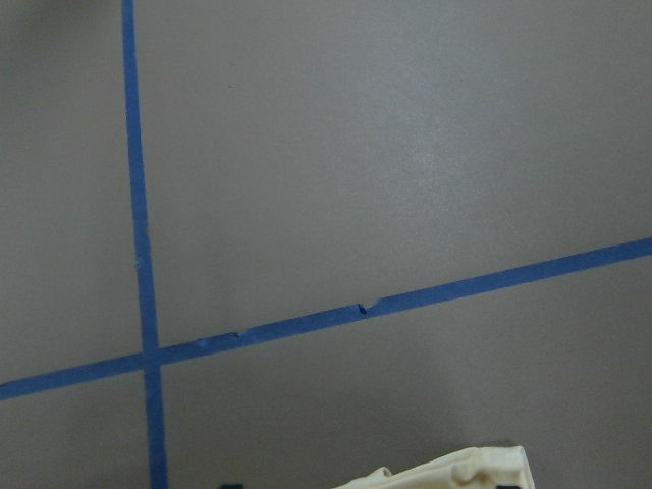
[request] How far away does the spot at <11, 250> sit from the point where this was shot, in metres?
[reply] Roughly 0.314 metres
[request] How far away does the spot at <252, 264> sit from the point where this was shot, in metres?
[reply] Roughly 0.294 metres
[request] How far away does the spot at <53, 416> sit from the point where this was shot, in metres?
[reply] Roughly 0.270 metres
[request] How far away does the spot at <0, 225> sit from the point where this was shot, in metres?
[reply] Roughly 0.322 metres
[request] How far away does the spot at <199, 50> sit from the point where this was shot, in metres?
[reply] Roughly 0.365 metres
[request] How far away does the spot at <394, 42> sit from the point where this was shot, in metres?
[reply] Roughly 0.350 metres
